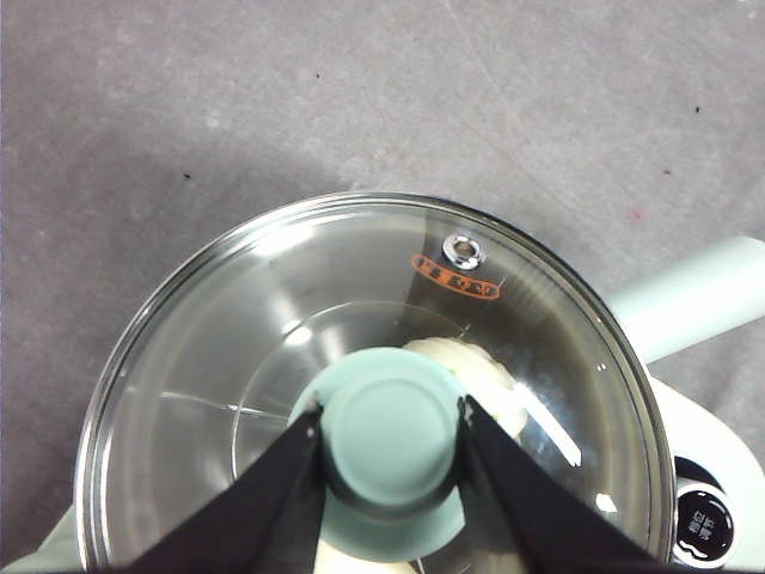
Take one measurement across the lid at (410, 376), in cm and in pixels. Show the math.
Physical size ≈ 15.1 cm
Opposite edges: (100, 380), (644, 373)
Size in pixels = √((644 - 100)² + (380 - 373)²) = 544 px
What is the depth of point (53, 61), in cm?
34.2
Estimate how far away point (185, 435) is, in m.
0.163
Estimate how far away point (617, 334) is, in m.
0.161
